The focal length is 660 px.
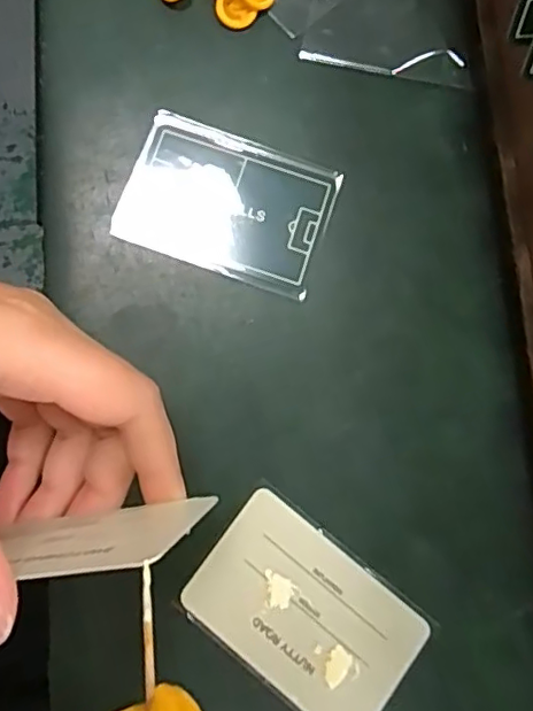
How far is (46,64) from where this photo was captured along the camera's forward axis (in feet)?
0.912

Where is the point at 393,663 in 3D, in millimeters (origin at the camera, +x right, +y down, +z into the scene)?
(48, 113, 284)

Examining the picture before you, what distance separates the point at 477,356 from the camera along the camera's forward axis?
0.934 feet

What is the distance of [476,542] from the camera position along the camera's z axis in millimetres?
288

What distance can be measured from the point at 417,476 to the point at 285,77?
183 mm

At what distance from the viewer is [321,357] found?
28.3 centimetres

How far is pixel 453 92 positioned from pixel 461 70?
0.011 metres

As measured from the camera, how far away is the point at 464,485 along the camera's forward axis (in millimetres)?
287

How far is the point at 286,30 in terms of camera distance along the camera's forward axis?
0.936ft

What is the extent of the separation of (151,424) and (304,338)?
0.100 meters

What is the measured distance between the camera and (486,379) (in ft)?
0.935

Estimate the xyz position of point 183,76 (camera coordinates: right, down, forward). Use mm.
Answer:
(-38, -131, 285)

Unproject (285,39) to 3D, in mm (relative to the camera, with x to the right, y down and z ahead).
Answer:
(9, -149, 286)

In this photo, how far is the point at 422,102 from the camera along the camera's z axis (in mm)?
290

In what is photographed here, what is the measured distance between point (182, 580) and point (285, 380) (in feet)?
0.285

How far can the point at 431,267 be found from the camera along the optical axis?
0.944 ft

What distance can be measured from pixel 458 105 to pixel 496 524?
180 mm

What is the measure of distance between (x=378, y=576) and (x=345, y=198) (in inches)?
6.07
